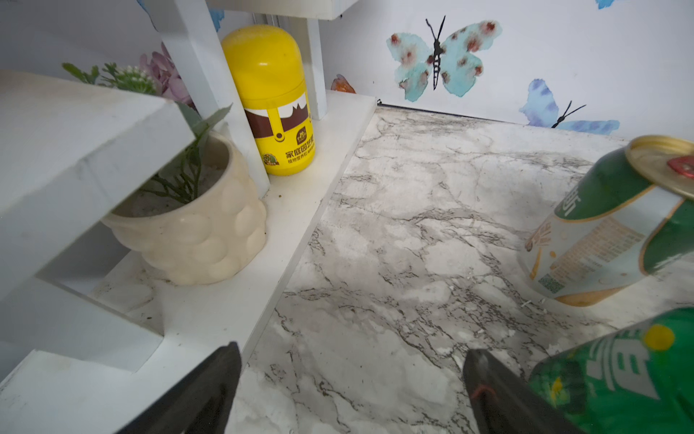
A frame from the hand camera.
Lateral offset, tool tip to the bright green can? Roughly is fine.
right 12 cm
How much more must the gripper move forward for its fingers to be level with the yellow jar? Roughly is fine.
17 cm
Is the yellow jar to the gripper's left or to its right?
left
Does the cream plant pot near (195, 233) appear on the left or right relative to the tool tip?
left
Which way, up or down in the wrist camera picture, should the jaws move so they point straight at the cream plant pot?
up
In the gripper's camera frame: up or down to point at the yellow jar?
up
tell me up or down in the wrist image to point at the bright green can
down
